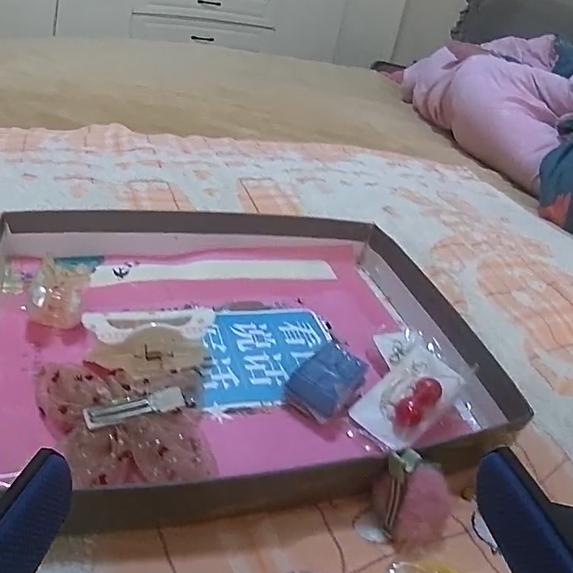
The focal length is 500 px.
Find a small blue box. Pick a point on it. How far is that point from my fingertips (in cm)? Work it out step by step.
Where the fingertips would meet: pixel (270, 448), depth ≈ 13.1 cm
Small blue box: pixel (327, 382), depth ≈ 26.4 cm
Ahead = object depth - fingertip depth = 26.4 - 13.1 = 13.3 cm
Right of the fingertips ≈ 3.0 cm
Down from the fingertips ≈ -0.1 cm
Distance = √(ahead² + right² + down²) = √(13.3² + 3.0² + (-0.1)²) = 13.6 cm
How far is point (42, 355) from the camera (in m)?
0.263
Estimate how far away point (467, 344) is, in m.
0.316
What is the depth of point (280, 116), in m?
0.820
